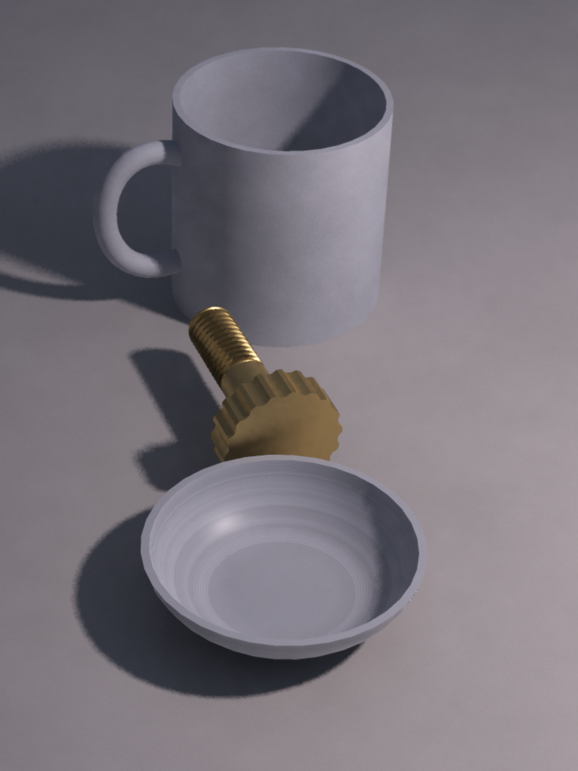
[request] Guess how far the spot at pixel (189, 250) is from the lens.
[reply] about 83.9 cm
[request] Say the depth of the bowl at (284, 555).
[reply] about 73.3 cm
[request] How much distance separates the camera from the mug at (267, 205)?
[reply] about 80.3 cm
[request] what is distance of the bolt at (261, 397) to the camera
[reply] about 74.2 cm
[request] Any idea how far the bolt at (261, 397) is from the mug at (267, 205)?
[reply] about 9.8 cm
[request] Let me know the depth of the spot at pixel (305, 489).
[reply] about 74.5 cm
